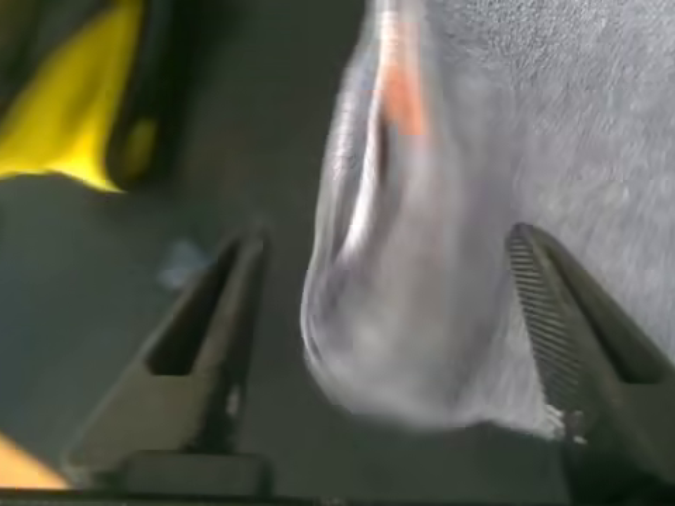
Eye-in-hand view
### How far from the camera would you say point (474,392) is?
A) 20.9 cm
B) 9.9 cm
A

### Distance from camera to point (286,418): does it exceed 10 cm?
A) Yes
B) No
A

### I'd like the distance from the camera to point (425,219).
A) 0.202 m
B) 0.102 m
A

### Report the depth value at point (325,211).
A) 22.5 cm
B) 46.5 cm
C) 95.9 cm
A

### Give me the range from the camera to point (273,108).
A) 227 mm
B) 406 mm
A

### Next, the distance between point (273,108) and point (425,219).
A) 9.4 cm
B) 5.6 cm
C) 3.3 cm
A

